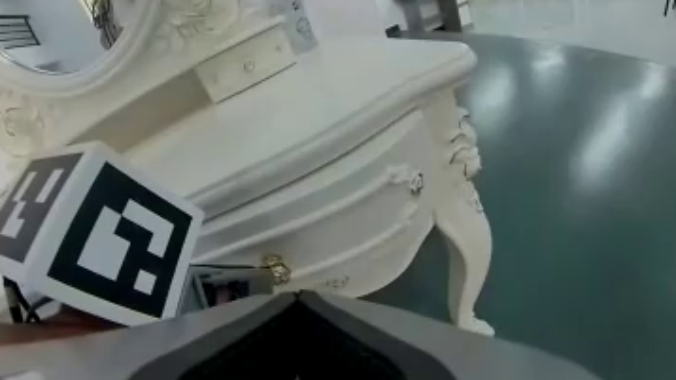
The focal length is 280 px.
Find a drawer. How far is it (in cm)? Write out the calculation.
Location: (263, 55)
Endpoints: (205, 84), (288, 43)
Apparent size = sqrt((288 - 205)**2 + (84 - 43)**2) = 93 px
Real size ~ 16.2 cm
Distance = focal length * real size / apparent size = 280 * 16.2 / 93 = 48.8 cm
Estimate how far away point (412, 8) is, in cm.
334.3
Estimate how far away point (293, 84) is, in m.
0.414
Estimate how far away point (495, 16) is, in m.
3.048
